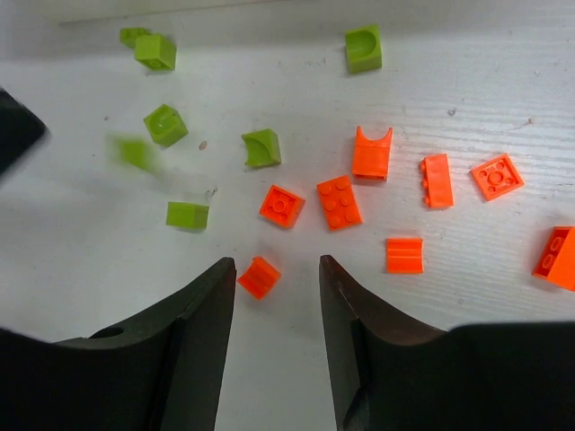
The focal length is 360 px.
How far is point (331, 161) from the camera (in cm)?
18.0
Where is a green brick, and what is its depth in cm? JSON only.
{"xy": [362, 40], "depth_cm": 16.7}
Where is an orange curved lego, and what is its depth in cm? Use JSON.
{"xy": [372, 153], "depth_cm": 15.9}
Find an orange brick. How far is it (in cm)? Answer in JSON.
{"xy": [336, 193], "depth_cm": 17.0}
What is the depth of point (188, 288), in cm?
10.6
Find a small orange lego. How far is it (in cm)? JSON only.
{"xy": [498, 177], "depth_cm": 15.7}
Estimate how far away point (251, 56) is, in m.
0.192
